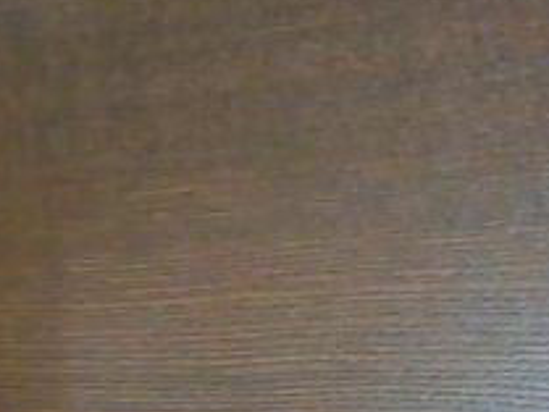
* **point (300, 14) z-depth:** 26.2 cm
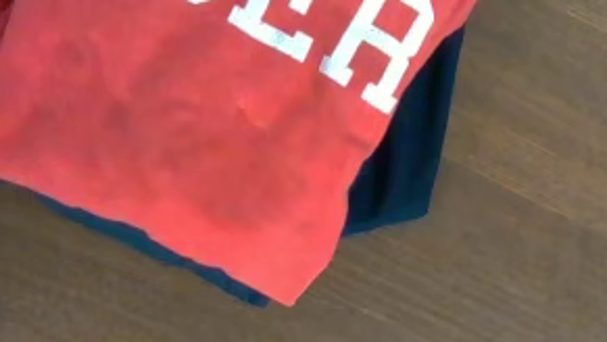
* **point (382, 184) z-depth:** 37.4 cm
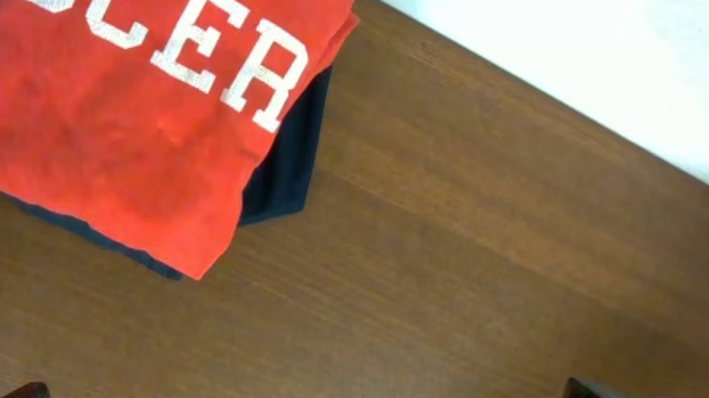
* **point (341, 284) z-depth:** 39.5 cm
